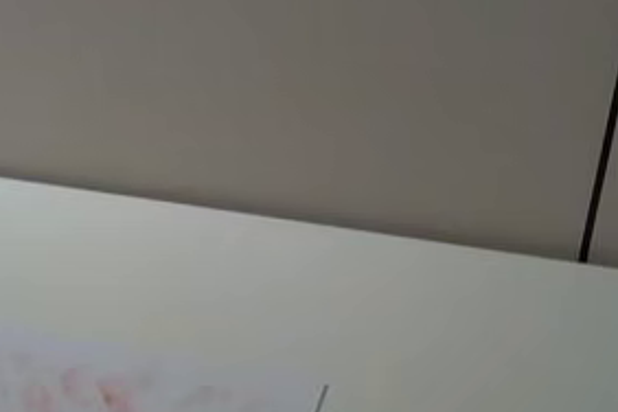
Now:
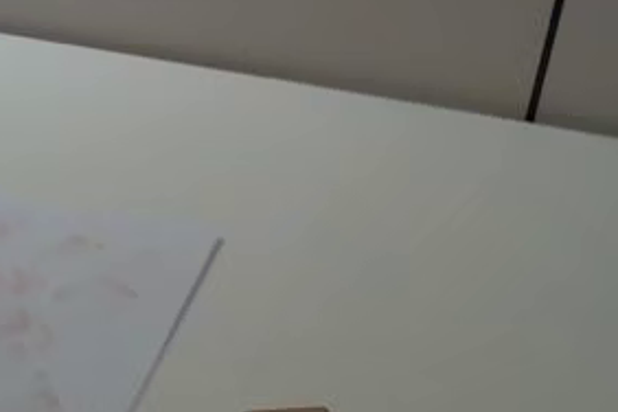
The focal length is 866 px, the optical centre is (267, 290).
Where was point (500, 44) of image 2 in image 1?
[553, 200]
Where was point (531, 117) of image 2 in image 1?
[584, 257]
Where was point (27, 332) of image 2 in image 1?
out of view
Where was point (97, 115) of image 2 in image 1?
[210, 272]
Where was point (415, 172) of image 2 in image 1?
[485, 316]
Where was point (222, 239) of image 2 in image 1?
[327, 386]
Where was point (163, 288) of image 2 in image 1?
out of view
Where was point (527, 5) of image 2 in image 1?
[574, 168]
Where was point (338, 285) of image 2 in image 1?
out of view
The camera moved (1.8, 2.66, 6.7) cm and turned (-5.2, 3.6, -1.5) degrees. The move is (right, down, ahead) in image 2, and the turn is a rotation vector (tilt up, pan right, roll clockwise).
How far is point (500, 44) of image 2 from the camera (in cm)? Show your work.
Same point in image 1: (553, 200)
Lens distortion: small
Corrected for the turn = (553, 200) rotated by (5.2, -3.6, 1.5) degrees = (500, 129)
Disparity in y = 129 - 44 = 85 px
Pixels from centre = 129 - 290 = -161 px
Depth = (focal length · move down - pixels from centre · move ahead) / disparity = (866 · 2.66 - (-161) · 6.7) / 85 = (2303.56 - (-1078.7)) / 85 = 3382.26 / 85 = 39.8 cm
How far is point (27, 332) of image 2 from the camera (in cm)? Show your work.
Same point in image 1: out of view, so can't triangulate
Depth by eye ≈ 27.6 cm
